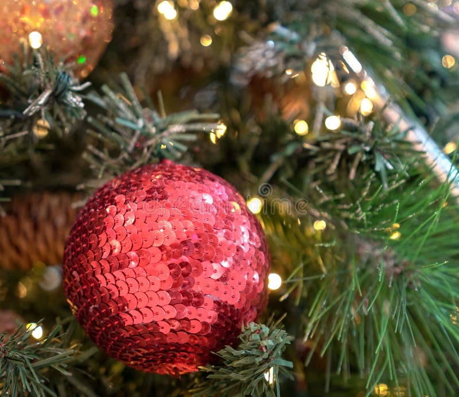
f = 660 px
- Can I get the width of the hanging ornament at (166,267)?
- 3.7 inches.
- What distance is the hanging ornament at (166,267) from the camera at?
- 11.5 inches.
